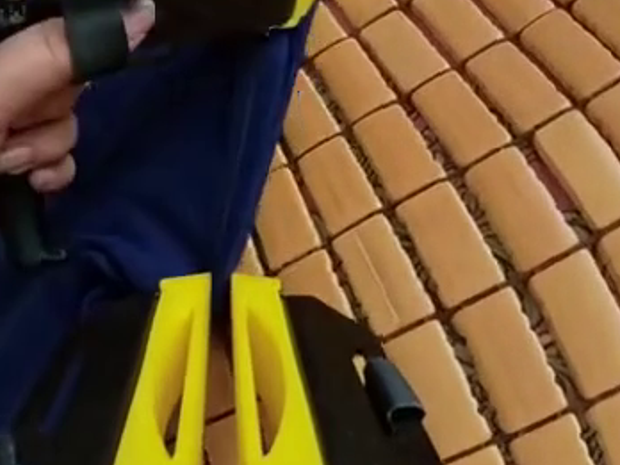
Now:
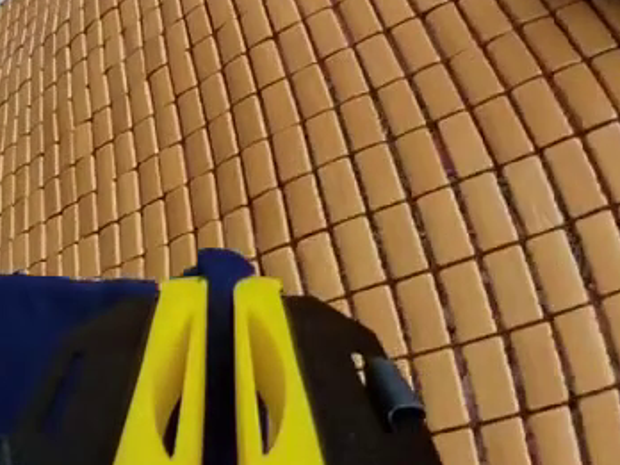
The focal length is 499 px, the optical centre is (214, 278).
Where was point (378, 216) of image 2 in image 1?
[457, 317]
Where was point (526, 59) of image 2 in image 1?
out of view
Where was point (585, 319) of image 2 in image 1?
out of view
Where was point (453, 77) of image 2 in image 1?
[532, 60]
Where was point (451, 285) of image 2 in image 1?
[607, 432]
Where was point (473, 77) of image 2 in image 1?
[566, 56]
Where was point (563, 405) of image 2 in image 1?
out of view
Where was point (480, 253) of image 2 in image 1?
out of view
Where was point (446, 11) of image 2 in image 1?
out of view
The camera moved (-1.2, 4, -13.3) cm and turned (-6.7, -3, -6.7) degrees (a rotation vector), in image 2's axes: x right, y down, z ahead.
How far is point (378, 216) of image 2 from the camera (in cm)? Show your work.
Match in image 1: (457, 317)
Lens distortion: too large to triangulate
Depth by eye: about 27.3 cm
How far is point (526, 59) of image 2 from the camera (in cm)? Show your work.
Match in image 1: out of view, so can't triangulate
Depth by eye: about 23.9 cm
